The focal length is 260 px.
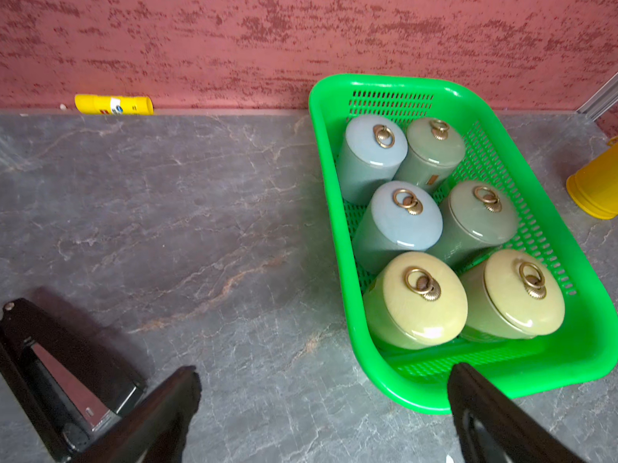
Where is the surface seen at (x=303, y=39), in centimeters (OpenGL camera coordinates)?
(-0.8, 27.2, -39.1)

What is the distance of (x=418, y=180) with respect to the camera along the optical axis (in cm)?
34.3

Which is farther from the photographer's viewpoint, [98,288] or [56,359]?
[98,288]

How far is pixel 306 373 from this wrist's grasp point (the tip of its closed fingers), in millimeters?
198

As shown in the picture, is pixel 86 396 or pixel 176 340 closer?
pixel 86 396

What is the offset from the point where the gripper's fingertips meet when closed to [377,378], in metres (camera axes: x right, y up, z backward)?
(0.045, -0.051, -0.092)

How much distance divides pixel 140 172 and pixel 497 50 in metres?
0.623

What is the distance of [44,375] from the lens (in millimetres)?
232

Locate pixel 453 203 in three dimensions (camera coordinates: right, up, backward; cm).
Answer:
(16.4, 2.9, -28.6)

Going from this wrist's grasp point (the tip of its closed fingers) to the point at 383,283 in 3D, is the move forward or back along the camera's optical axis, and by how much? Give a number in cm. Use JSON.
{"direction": "forward", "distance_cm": 13.8}

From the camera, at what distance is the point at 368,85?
14.20 inches

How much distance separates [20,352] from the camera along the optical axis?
236 mm

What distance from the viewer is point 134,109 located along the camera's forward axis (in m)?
0.417

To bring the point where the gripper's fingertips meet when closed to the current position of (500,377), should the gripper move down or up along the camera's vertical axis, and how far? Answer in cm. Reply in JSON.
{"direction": "down", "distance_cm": 5.8}

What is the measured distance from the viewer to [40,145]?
1.203ft

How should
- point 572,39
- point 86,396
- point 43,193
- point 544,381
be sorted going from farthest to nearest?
point 572,39 → point 43,193 → point 86,396 → point 544,381

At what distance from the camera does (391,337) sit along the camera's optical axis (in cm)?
23.9

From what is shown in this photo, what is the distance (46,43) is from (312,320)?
47.5 cm

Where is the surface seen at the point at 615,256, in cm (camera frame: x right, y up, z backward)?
(49.1, -3.8, -38.9)

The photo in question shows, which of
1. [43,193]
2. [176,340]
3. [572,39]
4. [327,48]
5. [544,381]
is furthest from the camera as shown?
[572,39]

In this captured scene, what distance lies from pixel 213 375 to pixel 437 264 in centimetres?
24.2

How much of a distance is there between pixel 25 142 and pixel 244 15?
33.4 cm

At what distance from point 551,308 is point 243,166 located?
0.392 m

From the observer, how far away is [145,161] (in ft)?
1.224

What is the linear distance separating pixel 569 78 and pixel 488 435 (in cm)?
77.8

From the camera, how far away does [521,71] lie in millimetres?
497

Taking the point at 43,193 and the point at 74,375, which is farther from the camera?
the point at 43,193
